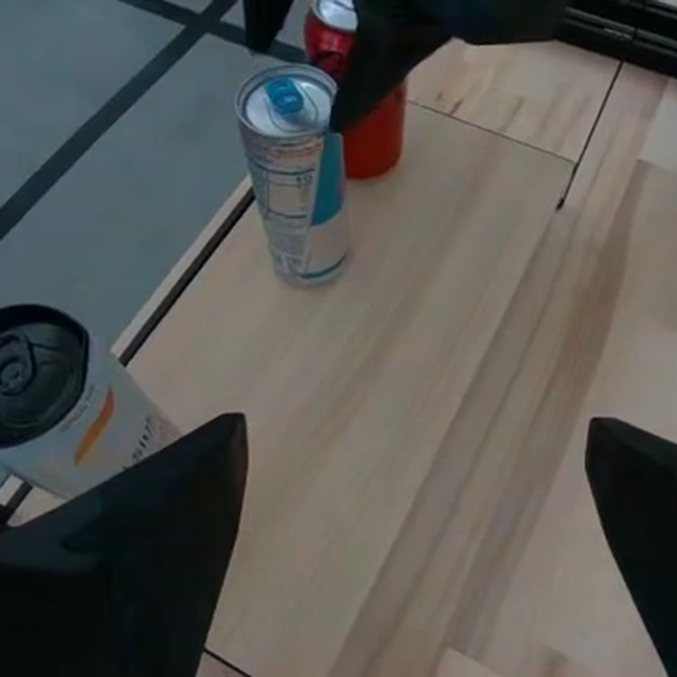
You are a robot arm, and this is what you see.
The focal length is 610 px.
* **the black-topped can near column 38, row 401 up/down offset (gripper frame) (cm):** down by 3.2
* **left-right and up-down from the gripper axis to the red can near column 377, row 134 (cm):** left by 1.2, then up by 4.9
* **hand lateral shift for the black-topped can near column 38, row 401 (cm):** left by 12.4
